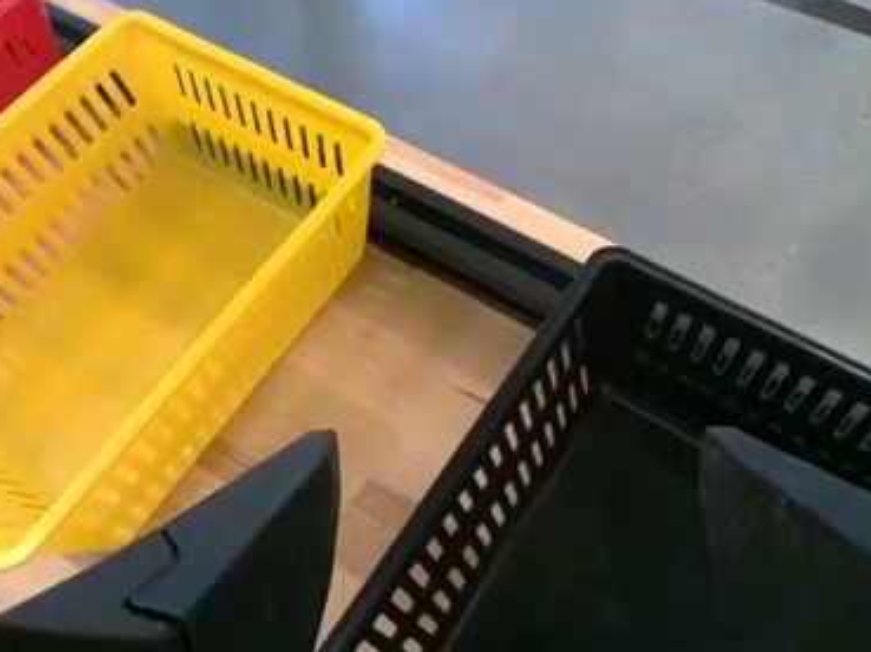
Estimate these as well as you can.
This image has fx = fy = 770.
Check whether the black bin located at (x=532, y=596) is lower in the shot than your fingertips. yes
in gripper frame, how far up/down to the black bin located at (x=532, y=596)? down: 3.5 inches
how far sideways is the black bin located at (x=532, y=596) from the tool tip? right: 0.5 inches
